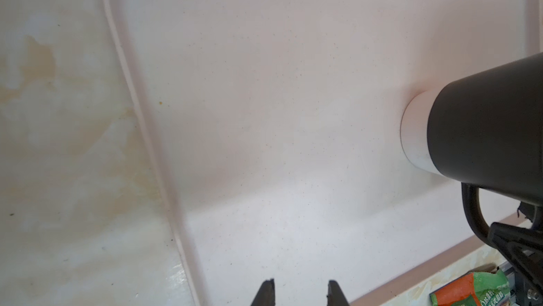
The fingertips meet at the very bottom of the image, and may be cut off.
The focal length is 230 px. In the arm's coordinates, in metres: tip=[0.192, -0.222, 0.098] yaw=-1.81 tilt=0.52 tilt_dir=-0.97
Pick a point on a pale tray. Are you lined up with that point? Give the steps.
Pale tray: at (296, 99)
Where the gripper would land: (261, 222)
Offset right in the image ≈ 0.028 m
Offset up in the image ≈ 0.085 m
Image right, in the arm's axes = (cos(yaw), sin(yaw)) = (cos(-1.81), sin(-1.81)) = (-0.237, -0.972)
Image up, in the arm's axes = (-sin(yaw), cos(yaw)) = (0.972, -0.237)
Move = offset right × image right + offset up × image up = 0.028 × (-0.237, -0.972) + 0.085 × (0.972, -0.237) = (0.076, -0.047) m
Goal = tip + move = (0.192, -0.222) + (0.076, -0.047) = (0.268, -0.269) m
Length of the move = √(0.076² + (-0.047)²) = 0.089 m
Lined up (within 0.02 m)? 0.089 ≥ 0.02, so no
